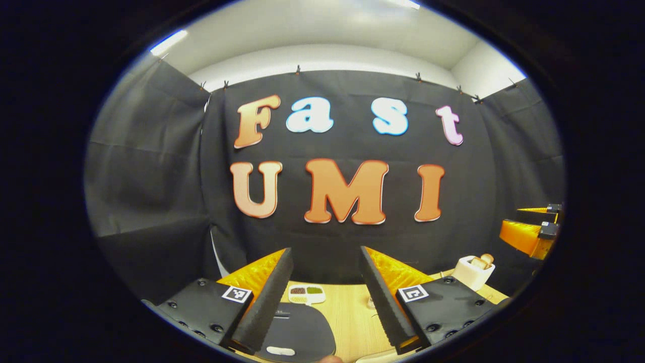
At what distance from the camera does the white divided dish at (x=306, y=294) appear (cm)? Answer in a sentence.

Measured from the camera, the white divided dish at (x=306, y=294) is 55.9 centimeters away.

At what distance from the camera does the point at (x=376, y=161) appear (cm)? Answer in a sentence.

Measured from the camera, the point at (x=376, y=161) is 64.7 centimeters away.

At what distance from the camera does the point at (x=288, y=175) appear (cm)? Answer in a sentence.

Measured from the camera, the point at (x=288, y=175) is 72.5 centimeters away.

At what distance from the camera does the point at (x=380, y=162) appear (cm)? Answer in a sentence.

Measured from the camera, the point at (x=380, y=162) is 64.3 centimeters away.

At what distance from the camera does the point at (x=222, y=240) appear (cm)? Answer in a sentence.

Measured from the camera, the point at (x=222, y=240) is 81.2 centimeters away.

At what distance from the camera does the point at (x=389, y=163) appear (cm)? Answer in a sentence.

Measured from the camera, the point at (x=389, y=163) is 63.7 centimeters away.

